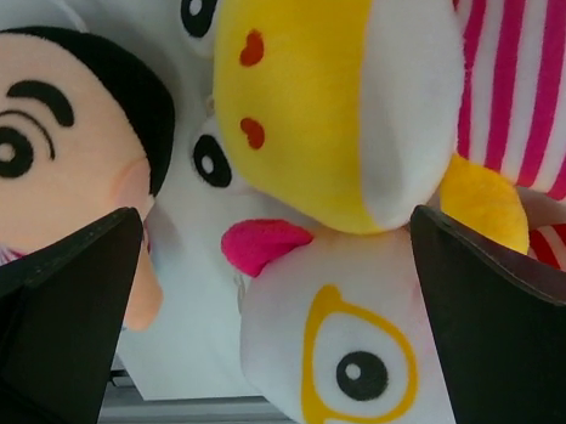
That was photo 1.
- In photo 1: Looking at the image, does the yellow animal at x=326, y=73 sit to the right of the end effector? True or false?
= True
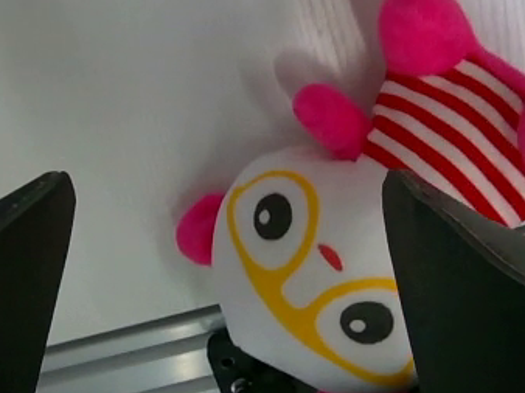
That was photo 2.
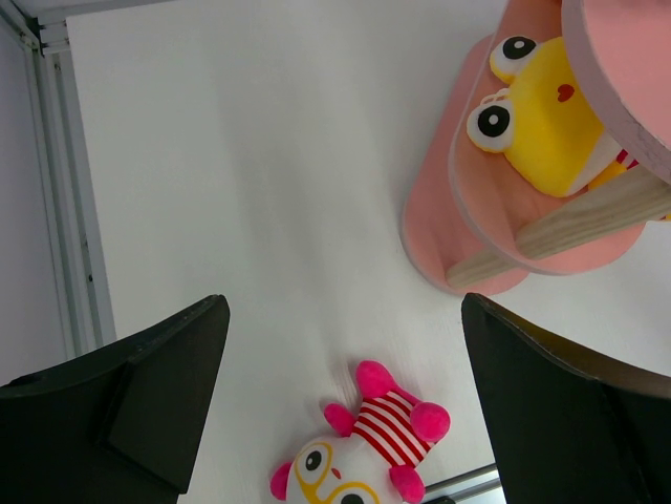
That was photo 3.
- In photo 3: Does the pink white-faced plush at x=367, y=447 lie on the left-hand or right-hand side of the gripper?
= right
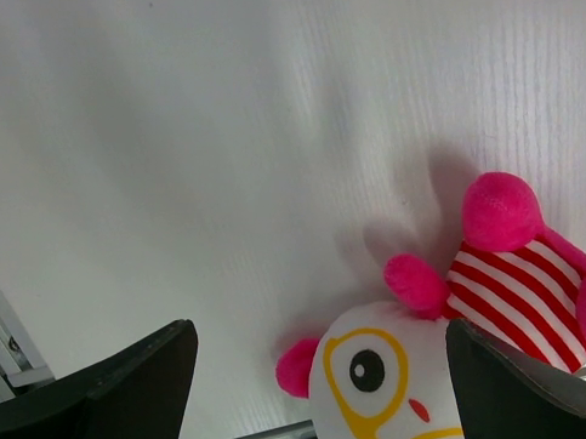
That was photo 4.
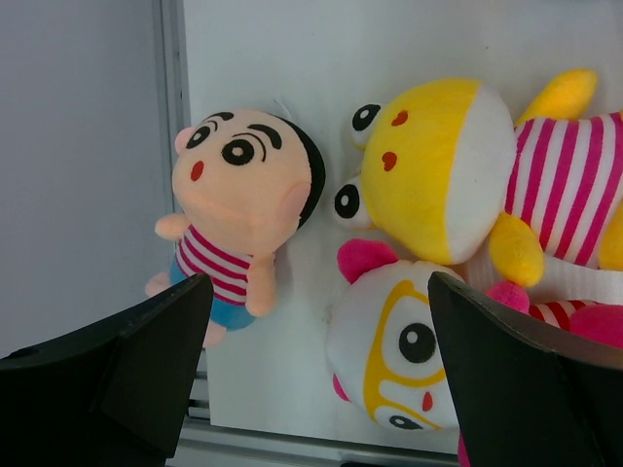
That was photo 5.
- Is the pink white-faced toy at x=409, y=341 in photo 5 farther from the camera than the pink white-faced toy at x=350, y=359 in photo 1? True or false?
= True
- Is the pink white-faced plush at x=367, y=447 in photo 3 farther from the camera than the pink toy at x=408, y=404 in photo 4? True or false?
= True
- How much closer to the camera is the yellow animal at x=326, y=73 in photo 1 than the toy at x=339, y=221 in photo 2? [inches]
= 4.0
